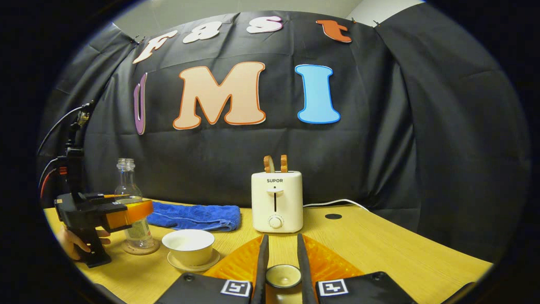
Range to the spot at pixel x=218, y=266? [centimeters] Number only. 7.7
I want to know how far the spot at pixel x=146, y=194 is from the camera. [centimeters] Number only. 64.6
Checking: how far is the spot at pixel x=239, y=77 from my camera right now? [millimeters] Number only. 627
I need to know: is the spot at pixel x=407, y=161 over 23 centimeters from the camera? Yes.
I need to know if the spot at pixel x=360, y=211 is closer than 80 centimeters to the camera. Yes.
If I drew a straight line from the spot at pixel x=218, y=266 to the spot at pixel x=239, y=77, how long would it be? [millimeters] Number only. 708
